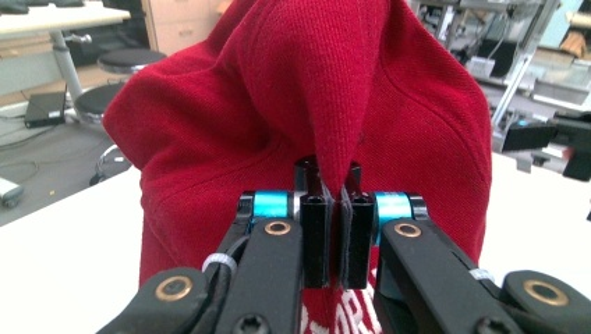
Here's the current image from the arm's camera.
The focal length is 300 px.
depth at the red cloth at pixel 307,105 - 3.9 in
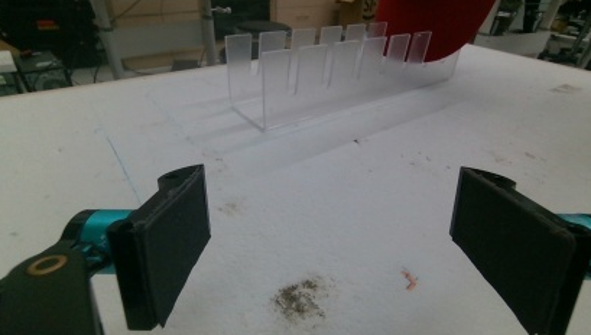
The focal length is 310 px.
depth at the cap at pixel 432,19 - 13.6 in
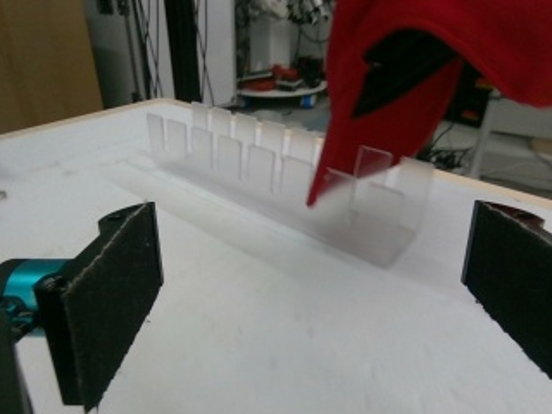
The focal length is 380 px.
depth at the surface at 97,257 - 2.7 in
